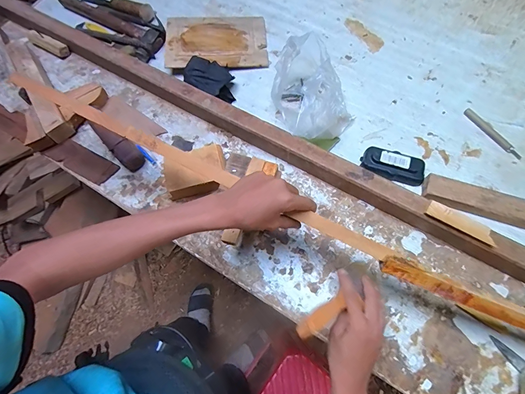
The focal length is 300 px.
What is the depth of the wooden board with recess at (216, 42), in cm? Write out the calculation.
Edge pixels: (165, 43), (266, 42)
Real size: about 22.5 cm
Size in the image = sqrt((266 - 165)^2 + (43 - 42)^2) = 101 px
Depth = focal length * real size / size in the image = 300 * 22.5 / 101 = 66.8 cm
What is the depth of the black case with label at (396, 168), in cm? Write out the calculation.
Edge pixels: (360, 157), (424, 177)
Real size: about 12.0 cm
Size in the image = sqrt((424 - 360)^2 + (177 - 157)^2) = 67 px
Depth = focal length * real size / size in the image = 300 * 12.0 / 67 = 53.7 cm
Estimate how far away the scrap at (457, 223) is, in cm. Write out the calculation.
Edge pixels: (426, 209), (495, 245)
Real size: about 11.5 cm
Size in the image = sqrt((495 - 426)^2 + (245 - 209)^2) = 78 px
Depth = focal length * real size / size in the image = 300 * 11.5 / 78 = 44.2 cm
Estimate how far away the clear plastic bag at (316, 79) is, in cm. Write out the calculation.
Edge pixels: (291, 36), (324, 138)
Real size: about 19.8 cm
Size in the image = sqrt((324 - 291)^2 + (138 - 36)^2) = 107 px
Depth = focal length * real size / size in the image = 300 * 19.8 / 107 = 55.5 cm
